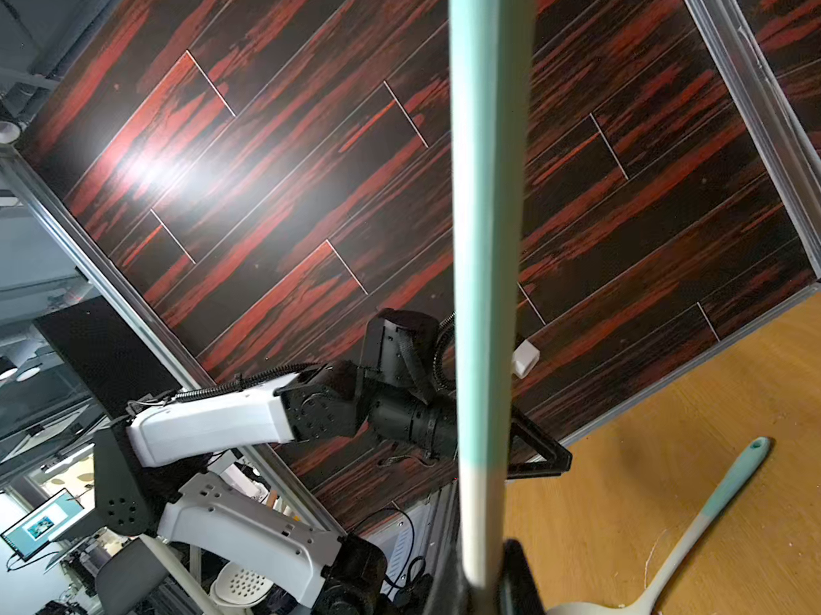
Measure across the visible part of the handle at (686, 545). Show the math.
True span ≈ 21.1 cm
Edge pixels: (641, 607), (766, 437)
Span in pixels = √((766 - 641)² + (607 - 437)²) = 211 px
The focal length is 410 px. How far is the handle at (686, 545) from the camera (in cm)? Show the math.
Distance = focal length × true span / span in pixels = 410 × 21.1 / 211 = 41.0 cm
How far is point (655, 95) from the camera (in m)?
0.605
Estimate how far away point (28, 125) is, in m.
0.715
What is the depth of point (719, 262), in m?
0.664
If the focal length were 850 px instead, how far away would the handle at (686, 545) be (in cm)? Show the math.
Distance = focal length × true span / span in pixels = 850 × 21.1 / 211 = 85.0 cm
